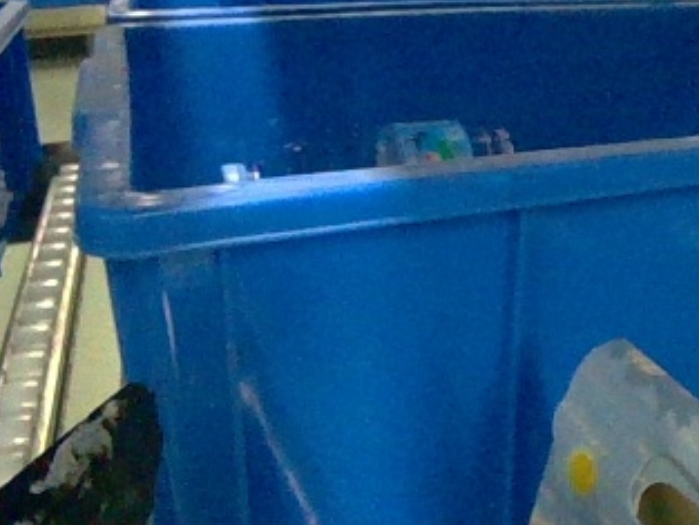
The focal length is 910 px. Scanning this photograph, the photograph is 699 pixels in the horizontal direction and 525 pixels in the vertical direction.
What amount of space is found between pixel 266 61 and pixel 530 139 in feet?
0.70

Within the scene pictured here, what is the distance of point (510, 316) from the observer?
31.8cm

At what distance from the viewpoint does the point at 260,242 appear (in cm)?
27.4

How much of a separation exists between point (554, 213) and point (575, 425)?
3.44 inches

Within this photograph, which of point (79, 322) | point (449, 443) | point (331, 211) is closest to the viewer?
point (331, 211)

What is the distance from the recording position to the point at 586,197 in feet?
0.97

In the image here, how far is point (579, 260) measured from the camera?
12.43 inches

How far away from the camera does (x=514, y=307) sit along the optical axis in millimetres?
316

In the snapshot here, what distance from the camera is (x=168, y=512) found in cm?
34.0

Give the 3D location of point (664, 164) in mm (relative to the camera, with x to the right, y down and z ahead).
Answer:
(109, -34, 300)

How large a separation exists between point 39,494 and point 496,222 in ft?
0.77

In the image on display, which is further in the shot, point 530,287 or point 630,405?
point 530,287

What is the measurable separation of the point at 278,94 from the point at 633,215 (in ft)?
1.18

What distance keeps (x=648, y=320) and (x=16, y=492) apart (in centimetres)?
29.3

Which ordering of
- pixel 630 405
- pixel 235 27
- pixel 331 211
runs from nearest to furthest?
pixel 630 405 < pixel 331 211 < pixel 235 27

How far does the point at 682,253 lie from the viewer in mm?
328

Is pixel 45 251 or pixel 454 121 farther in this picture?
pixel 45 251

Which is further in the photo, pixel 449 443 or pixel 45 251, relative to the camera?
pixel 45 251

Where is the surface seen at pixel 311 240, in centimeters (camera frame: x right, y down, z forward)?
(-1.1, -0.8, 28.6)

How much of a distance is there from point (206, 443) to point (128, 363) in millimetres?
39

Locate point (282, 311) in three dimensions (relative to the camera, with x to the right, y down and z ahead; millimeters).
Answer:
(-21, 15, 295)

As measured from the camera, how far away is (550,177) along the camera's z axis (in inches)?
11.48

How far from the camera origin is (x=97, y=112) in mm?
362
